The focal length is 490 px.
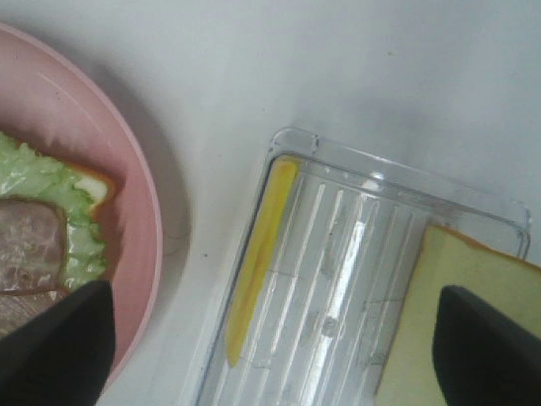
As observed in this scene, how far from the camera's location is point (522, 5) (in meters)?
0.28

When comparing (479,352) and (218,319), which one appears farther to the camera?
(218,319)

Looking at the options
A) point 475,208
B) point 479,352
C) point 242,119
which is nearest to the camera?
point 479,352

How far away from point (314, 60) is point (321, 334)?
0.15 metres

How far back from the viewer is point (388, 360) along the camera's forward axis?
0.938 ft

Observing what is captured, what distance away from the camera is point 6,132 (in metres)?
0.25

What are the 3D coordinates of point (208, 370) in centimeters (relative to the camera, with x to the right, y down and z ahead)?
(-3.4, 9.2, 27.6)

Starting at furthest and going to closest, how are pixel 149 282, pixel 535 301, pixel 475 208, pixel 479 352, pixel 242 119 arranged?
1. pixel 475 208
2. pixel 242 119
3. pixel 149 282
4. pixel 535 301
5. pixel 479 352

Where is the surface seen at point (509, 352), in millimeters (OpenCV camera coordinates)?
(43, 27, 90)

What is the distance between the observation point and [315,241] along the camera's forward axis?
27.8 centimetres

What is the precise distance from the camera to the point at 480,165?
0.29 m

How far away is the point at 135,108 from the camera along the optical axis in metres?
0.26

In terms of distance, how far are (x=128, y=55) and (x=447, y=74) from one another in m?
0.18

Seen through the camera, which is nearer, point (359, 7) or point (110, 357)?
point (110, 357)

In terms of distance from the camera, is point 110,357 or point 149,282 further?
point 149,282

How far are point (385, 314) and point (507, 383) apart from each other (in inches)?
7.86

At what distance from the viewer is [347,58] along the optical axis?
27.1 centimetres

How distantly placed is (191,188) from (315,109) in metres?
0.08

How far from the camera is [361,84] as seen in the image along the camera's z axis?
274 mm

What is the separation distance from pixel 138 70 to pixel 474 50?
0.19 m

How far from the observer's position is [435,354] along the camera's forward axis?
0.404 feet

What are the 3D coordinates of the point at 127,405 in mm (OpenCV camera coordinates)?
(-77, 108, 272)

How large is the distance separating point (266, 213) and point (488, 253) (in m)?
0.11
